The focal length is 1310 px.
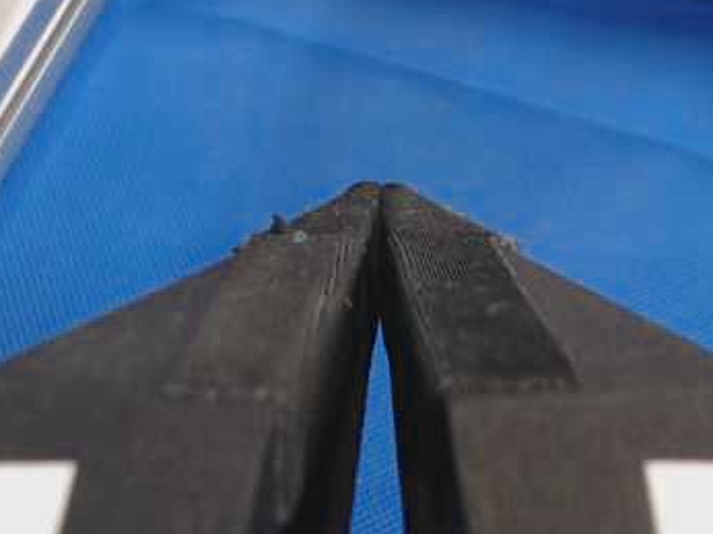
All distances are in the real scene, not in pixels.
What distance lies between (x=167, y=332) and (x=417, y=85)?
0.704 feet

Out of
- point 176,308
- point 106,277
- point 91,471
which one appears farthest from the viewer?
point 106,277

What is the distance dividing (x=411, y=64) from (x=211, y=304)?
0.695 feet

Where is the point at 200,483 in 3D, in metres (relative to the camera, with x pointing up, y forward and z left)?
(-0.011, 0.070, 0.008)

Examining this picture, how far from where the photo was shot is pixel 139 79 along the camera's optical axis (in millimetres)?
297

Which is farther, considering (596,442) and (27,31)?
(27,31)

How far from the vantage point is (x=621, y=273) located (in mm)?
272

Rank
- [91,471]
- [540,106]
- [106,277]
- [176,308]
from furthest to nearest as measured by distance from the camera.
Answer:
[540,106] → [106,277] → [176,308] → [91,471]

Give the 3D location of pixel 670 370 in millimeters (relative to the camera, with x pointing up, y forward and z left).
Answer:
(-6, 82, -20)

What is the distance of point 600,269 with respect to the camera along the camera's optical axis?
27.2cm

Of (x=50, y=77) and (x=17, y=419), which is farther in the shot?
(x=50, y=77)

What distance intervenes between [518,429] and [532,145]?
22.1 centimetres

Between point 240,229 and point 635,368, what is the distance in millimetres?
195

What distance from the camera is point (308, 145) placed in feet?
0.943

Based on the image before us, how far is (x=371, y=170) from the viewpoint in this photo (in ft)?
0.932

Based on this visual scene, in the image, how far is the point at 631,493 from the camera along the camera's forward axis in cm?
6.9

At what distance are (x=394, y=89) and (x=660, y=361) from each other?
0.719ft

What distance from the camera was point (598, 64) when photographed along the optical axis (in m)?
0.306

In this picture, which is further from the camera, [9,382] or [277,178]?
[277,178]

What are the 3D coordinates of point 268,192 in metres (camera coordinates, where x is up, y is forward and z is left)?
(0.016, 0.279, 0.019)

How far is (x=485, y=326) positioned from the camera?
9.4 cm

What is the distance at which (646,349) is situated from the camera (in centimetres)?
8.7
